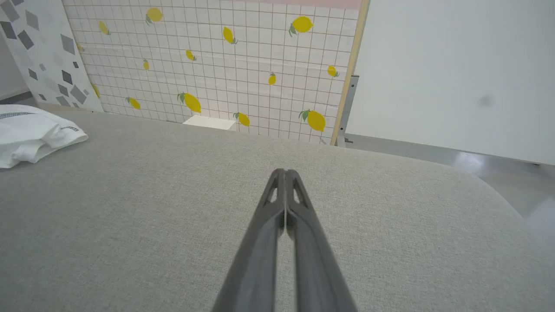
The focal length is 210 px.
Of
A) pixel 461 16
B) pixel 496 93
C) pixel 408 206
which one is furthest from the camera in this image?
pixel 496 93

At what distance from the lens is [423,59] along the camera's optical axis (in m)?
0.86

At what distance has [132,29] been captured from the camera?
87.0cm

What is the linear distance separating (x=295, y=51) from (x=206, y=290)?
0.79 m

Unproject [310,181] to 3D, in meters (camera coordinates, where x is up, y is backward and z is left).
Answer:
(-0.042, -0.338, -0.053)

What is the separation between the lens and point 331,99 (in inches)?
33.60

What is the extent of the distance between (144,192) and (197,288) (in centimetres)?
16.2

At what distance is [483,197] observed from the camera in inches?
13.70

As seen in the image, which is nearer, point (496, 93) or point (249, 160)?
point (249, 160)

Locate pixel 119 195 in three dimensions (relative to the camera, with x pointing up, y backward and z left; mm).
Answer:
(-55, -289, 217)

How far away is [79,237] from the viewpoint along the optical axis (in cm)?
23.5

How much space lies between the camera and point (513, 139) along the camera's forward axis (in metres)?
0.94

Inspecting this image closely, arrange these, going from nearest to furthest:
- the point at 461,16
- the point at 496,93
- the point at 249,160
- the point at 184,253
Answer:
the point at 184,253 → the point at 249,160 → the point at 461,16 → the point at 496,93

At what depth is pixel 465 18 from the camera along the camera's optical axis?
753mm

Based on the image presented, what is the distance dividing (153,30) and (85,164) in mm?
764

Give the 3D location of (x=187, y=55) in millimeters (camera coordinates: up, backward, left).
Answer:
(417, -886, 374)

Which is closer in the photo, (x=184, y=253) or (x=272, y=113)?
(x=184, y=253)

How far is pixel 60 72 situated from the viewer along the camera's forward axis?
1.06 meters

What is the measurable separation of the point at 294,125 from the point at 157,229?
2.515 ft

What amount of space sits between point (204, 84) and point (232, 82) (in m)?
0.14

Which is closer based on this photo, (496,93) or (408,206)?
(408,206)

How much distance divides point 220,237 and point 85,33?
1224 millimetres

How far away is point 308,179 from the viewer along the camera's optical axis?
1.118 feet
